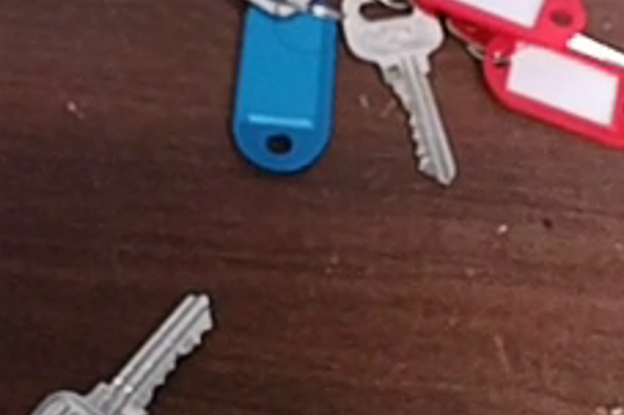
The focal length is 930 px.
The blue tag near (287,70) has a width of 0.023 metres.
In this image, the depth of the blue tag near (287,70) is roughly 0.219 metres.
